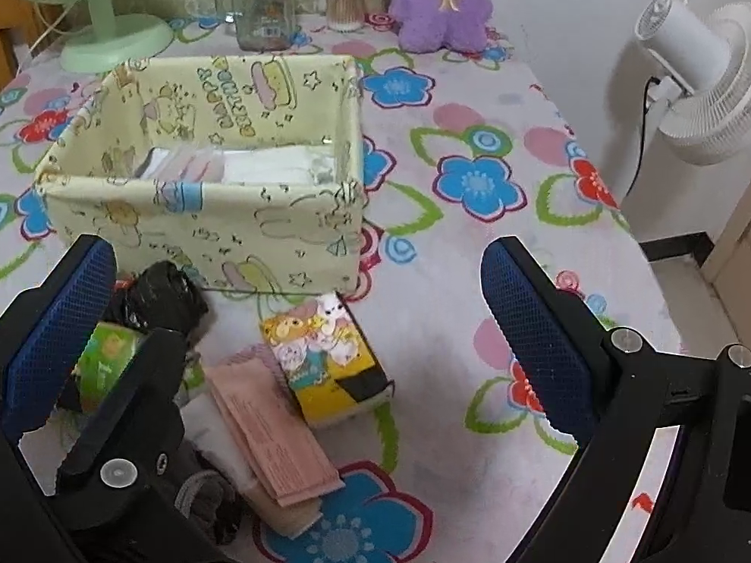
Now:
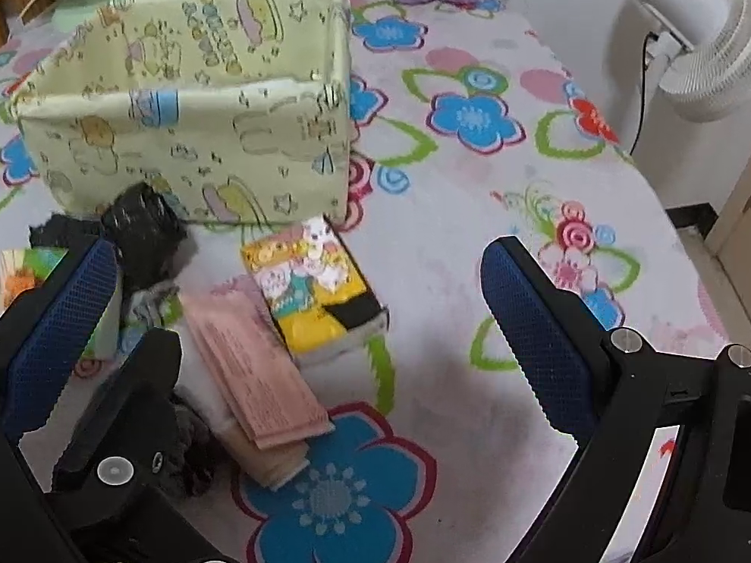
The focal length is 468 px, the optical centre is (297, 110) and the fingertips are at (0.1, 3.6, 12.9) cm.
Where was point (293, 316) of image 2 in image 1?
[308, 389]
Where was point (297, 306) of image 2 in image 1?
[312, 380]
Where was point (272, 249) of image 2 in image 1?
[289, 324]
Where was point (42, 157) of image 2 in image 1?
[67, 229]
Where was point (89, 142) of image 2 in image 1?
[113, 220]
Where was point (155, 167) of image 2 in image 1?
[177, 244]
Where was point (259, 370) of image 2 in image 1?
[277, 436]
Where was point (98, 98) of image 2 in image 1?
[122, 184]
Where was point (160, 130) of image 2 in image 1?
[183, 215]
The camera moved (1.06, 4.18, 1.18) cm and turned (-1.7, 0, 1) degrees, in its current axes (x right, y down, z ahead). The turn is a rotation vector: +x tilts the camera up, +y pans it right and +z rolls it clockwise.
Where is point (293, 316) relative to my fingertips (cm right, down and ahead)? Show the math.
In image 1: (308, 389)
Lens distortion: too large to triangulate
Depth ≈ 20.4 cm
Right of the camera ≈ -0.2 cm
Down from the camera ≈ 9.7 cm
From the fingertips = (right, down, depth) − fingertips = (-0.2, 9.7, 20.4) − (0.1, 3.6, 12.9) = (-0.3, 6.1, 7.5) cm
Is that point where the fingertips would close? no
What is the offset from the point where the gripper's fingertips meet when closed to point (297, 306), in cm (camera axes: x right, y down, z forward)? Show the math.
In image 1: (312, 380)
Lens distortion: too large to triangulate
Depth ≈ 20.7 cm
Right of the camera ≈ 0.0 cm
Down from the camera ≈ 9.3 cm
From the fingertips = (right, down, depth) − fingertips = (0.0, 9.3, 20.7) − (0.1, 3.6, 12.9) = (-0.1, 5.7, 7.8) cm
Is that point where the fingertips would close? no
